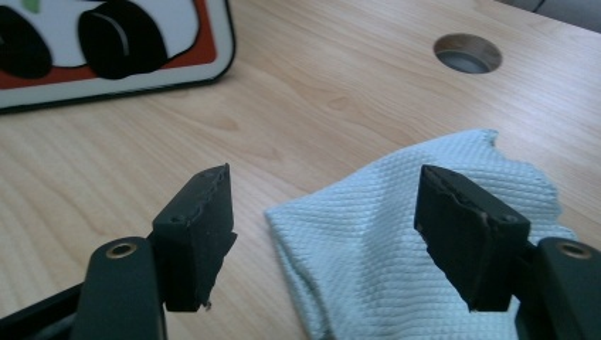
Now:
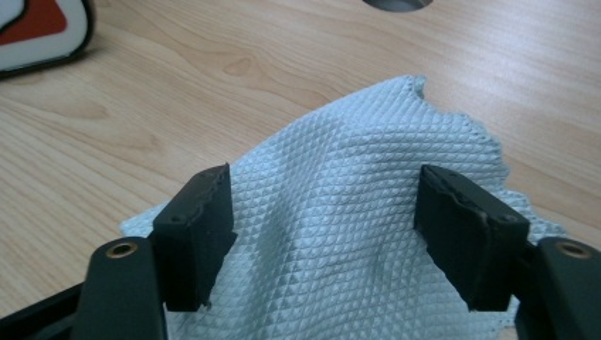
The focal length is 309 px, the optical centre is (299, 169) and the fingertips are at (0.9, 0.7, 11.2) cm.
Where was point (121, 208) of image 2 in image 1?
[253, 201]
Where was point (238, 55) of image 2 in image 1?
[338, 94]
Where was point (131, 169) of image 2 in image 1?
[258, 172]
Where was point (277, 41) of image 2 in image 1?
[369, 86]
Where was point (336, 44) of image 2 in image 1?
[417, 94]
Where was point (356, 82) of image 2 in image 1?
[434, 127]
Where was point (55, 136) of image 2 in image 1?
[200, 139]
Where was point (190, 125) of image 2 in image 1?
[302, 144]
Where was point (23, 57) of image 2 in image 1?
[180, 77]
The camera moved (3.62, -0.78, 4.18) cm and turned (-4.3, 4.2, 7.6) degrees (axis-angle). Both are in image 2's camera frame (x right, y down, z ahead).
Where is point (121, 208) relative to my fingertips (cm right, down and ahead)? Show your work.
Same point in image 1: (253, 201)
Lens distortion: small
With the camera's turn undone = (253, 201) rotated by (4.3, -4.2, -7.6) degrees = (233, 185)
Parallax in x = 233 − 121 = 112 px
Pixels from centre = 233 − 299 = -66 px
Depth = (focal length × move right − pixels from centre × move ahead) ÷ parallax = (309 × 3.62 − (-66) × 4.18) ÷ 112 = (1118.58 − (-275.88)) ÷ 112 = 1394.46 ÷ 112 = 12.5 cm
Right of the camera = (x − centre x) × depth ÷ focal length = (121 − 299) × 12.5 ÷ 309 = -7.2 cm
Down from the camera = (y − centre y) × depth ÷ focal length = (208 − 169) × 12.5 ÷ 309 = 1.6 cm
From the fingertips = (right, down, depth) − fingertips = (-7.2, 1.6, 12.5) − (0.9, 0.7, 11.2) = (-8.1, 0.9, 1.3) cm
If I closed now, would that point be between the fingertips? no
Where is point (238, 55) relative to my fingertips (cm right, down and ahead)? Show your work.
Same point in image 1: (338, 94)
Lens distortion: small
With the camera's turn undone = (338, 94) rotated by (4.3, -4.2, -7.6) degrees = (304, 66)
Parallax in x = 304 − 238 = 66 px
Pixels from centre = 304 − 299 = 5 px
Depth = (focal length × move right − pixels from centre × move ahead) ÷ parallax = (309 × 3.62 − 5 × 4.18) ÷ 66 = (1118.58 − 20.9) ÷ 66 = 1097.68 ÷ 66 = 16.6 cm
Right of the camera = (x − centre x) × depth ÷ focal length = (238 − 299) × 16.6 ÷ 309 = -3.3 cm
Down from the camera = (y − centre y) × depth ÷ focal length = (55 − 169) × 16.6 ÷ 309 = -6.1 cm
From the fingertips = (right, down, depth) − fingertips = (-3.3, -6.1, 16.6) − (0.9, 0.7, 11.2) = (-4.2, -6.8, 5.4) cm
If I closed now, would that point be between the fingertips? no
